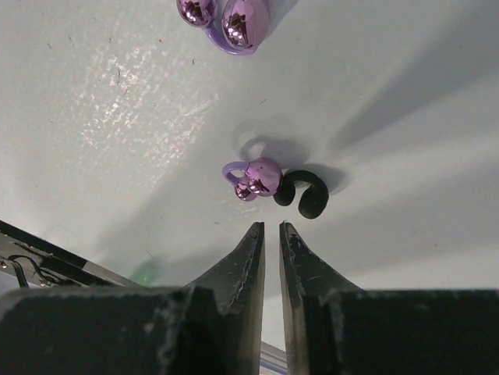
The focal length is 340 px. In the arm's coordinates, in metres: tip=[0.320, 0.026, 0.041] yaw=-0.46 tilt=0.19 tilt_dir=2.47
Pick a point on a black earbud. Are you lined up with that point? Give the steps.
Black earbud: pixel (315, 197)
Spot straight below the gripper: (279, 196)
Error right in the image ≈ 0.017 m
Error up in the image ≈ 0.002 m
Image right, in the arm's axes = (cos(yaw), sin(yaw)) = (cos(-0.46), sin(-0.46)) = (0.896, -0.444)
Image up, in the arm's axes = (-sin(yaw), cos(yaw)) = (0.444, 0.896)
Move = error right * image right + error up * image up = 0.017 * (0.896, -0.444) + 0.002 * (0.444, 0.896) = (0.016, -0.006) m
Target = tip + move = (0.320, 0.026) + (0.016, -0.006) = (0.336, 0.020) m
Distance to move = sqrt(0.016^2 + (-0.006)^2) = 0.017 m
Lined up (within 0.02 m)? 0.017 < 0.02, so yes
